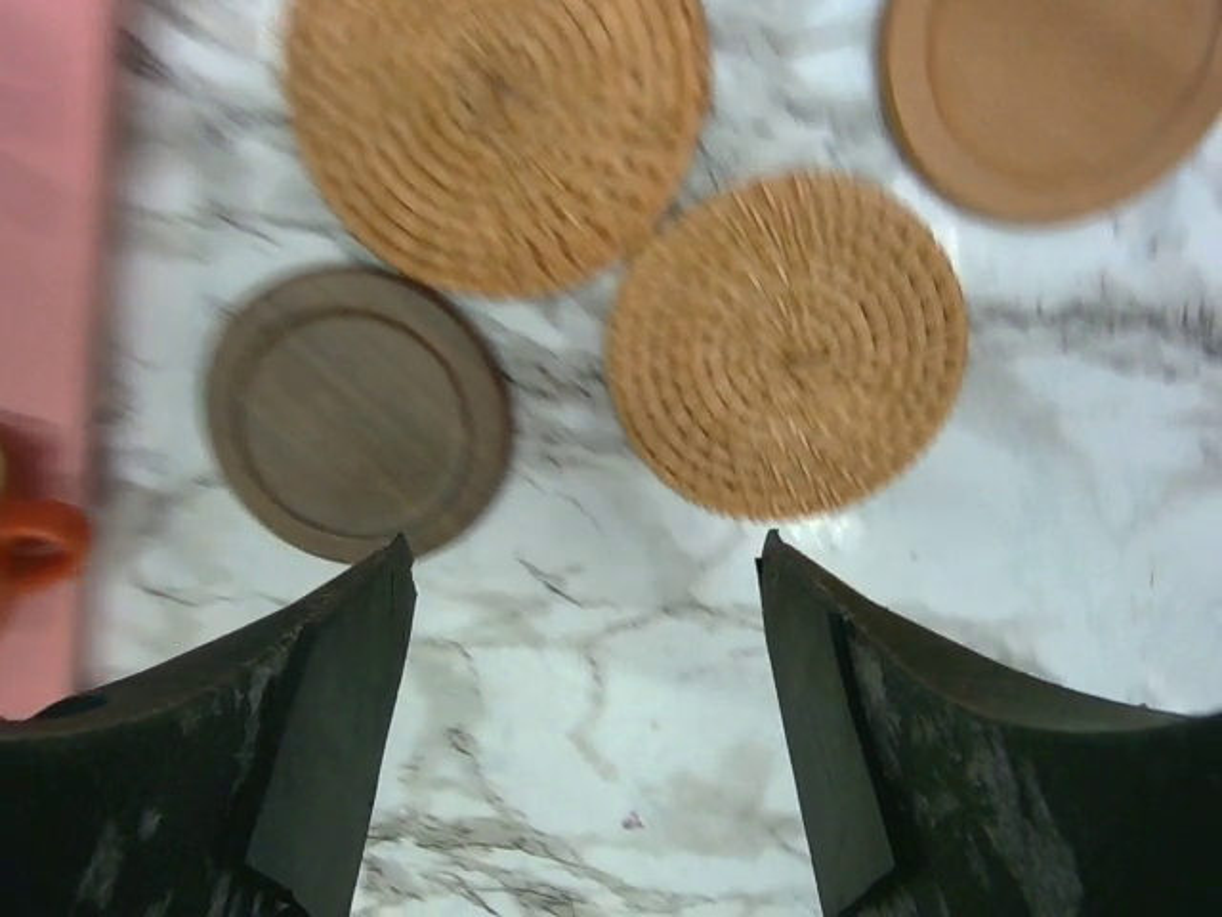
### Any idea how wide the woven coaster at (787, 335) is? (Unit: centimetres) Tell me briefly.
The span of the woven coaster at (787, 335) from edge to edge is 9.8 centimetres.

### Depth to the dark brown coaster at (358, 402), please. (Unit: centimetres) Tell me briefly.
In camera coordinates, the dark brown coaster at (358, 402) has a depth of 21.3 centimetres.

